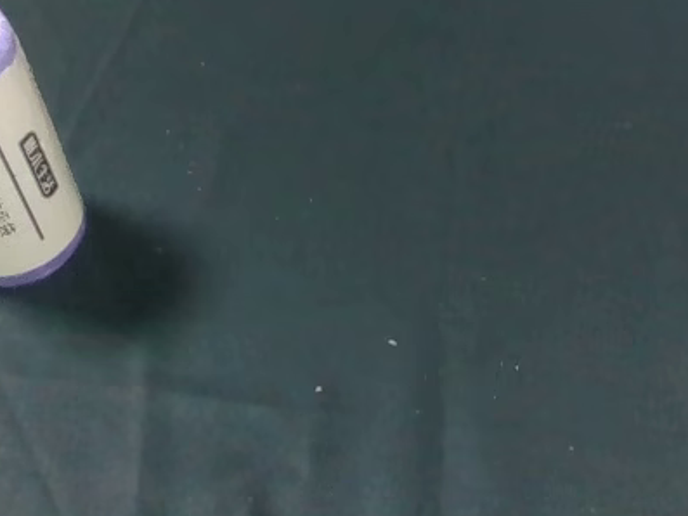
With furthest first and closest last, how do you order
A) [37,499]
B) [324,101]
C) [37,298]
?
[324,101]
[37,298]
[37,499]

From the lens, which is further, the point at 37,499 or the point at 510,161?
the point at 510,161

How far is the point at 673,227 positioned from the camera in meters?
0.485

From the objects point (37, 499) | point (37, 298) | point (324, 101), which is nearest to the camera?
point (37, 499)

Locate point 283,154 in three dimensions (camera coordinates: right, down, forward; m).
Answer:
(-0.030, -0.051, 0.524)

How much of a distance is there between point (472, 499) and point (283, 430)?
7.8 cm

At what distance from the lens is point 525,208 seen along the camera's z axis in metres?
0.496

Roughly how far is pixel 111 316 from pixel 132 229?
0.168ft

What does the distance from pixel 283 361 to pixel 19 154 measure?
13.7 centimetres

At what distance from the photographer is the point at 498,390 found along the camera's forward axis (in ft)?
1.417

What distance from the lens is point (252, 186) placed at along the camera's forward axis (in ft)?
1.677

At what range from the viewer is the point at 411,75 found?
56.0 cm

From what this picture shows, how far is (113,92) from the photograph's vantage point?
56.0 cm

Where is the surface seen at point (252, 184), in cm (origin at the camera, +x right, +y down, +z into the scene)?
(-4.5, -3.6, 51.2)

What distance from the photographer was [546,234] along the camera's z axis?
0.485m

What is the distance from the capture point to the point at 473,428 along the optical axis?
420mm

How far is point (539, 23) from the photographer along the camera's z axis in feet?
1.918

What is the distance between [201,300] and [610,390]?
177 millimetres

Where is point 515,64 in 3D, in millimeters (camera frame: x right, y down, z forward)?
(91, -102, 563)

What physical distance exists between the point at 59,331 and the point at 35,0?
24.9 cm

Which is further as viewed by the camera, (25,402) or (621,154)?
(621,154)

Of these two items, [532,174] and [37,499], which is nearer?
[37,499]

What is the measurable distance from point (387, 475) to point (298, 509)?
0.037 m
